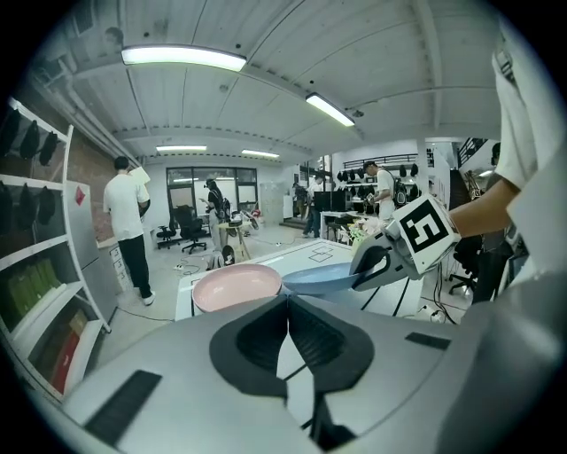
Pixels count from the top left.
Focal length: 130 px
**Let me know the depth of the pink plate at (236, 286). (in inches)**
15.5 in

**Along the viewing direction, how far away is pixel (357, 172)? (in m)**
3.026 m

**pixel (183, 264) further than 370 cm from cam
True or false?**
False

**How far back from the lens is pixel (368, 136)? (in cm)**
291.4 cm

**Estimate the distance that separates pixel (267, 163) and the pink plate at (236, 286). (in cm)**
577.4 cm

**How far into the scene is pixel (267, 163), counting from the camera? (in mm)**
5319 mm

